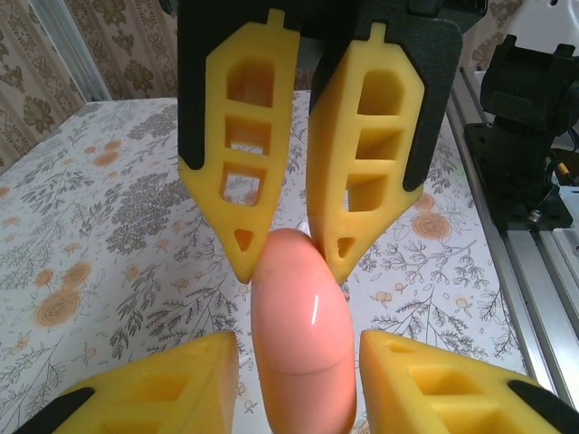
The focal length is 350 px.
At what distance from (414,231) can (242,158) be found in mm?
327

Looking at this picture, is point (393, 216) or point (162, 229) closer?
point (393, 216)

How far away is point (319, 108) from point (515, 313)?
285 millimetres

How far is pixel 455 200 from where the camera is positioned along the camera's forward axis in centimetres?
40.2

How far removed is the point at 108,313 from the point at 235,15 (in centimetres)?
35.2

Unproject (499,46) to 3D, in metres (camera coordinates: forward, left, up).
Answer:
(0.330, -0.196, 0.162)

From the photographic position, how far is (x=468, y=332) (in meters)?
0.290

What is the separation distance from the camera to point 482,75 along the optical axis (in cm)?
60.6

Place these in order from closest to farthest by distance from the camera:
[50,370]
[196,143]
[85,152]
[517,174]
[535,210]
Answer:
[196,143], [50,370], [535,210], [517,174], [85,152]

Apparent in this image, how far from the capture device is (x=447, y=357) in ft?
0.230

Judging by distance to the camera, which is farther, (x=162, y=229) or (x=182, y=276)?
(x=162, y=229)

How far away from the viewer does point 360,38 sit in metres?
0.077

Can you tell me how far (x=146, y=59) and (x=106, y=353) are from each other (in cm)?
63.1

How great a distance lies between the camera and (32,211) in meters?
0.488

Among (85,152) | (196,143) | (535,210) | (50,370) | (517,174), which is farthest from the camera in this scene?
(85,152)

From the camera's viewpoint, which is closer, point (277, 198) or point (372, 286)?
point (277, 198)

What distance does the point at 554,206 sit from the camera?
1.191 feet

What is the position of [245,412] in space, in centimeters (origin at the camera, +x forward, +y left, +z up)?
(26.6, 3.6, -14.9)

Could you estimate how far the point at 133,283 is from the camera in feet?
1.220

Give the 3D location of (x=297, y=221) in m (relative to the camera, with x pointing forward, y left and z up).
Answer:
(0.409, -0.005, -0.004)

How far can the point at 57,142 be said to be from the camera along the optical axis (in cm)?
62.8

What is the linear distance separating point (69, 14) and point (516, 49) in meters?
0.781

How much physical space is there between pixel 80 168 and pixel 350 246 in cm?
58.4
